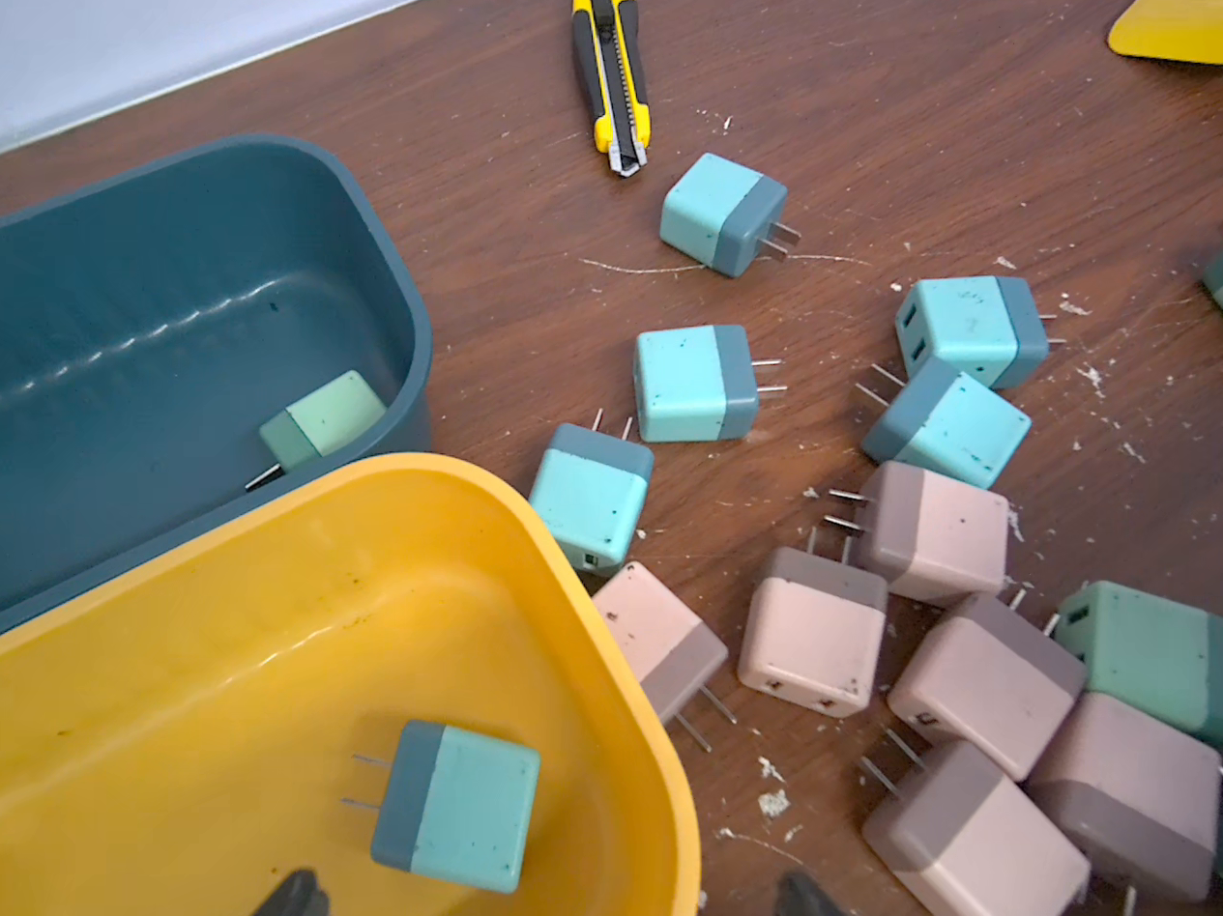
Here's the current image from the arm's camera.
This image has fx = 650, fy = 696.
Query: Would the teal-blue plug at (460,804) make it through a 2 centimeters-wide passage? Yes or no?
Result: No
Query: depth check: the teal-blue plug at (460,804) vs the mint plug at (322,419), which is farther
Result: mint plug
